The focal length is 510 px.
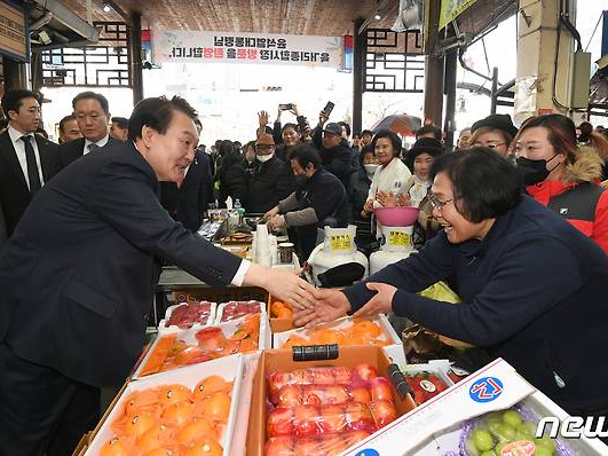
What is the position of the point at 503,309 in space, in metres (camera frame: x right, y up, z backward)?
(0.59, -0.24, -1.48)

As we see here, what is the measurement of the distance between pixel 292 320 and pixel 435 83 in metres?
6.85

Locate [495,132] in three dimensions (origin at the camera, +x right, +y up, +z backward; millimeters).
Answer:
(1168, 584, -3061)

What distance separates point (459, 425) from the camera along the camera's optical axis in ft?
3.73

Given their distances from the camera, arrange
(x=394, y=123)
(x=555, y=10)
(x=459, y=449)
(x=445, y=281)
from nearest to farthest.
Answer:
1. (x=459, y=449)
2. (x=445, y=281)
3. (x=555, y=10)
4. (x=394, y=123)

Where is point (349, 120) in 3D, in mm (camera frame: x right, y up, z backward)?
(1156, 2695, -12710)

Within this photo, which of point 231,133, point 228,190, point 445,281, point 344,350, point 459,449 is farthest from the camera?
point 231,133

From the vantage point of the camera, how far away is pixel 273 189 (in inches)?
218

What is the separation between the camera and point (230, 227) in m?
4.76

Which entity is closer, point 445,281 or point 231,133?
point 445,281

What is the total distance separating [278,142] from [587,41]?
385cm

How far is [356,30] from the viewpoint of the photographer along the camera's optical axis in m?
11.6

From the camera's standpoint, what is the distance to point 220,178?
22.8 feet

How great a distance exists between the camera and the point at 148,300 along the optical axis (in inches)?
75.1

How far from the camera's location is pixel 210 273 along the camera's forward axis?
1.76 m

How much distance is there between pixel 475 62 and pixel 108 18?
26.9ft

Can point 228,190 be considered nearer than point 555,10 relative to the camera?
No

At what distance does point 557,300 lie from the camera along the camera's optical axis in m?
1.47

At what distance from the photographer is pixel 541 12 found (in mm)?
4520

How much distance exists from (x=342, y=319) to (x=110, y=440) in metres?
1.16

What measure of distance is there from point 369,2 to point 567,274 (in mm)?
9777

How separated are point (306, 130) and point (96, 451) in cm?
651

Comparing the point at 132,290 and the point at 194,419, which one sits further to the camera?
the point at 132,290
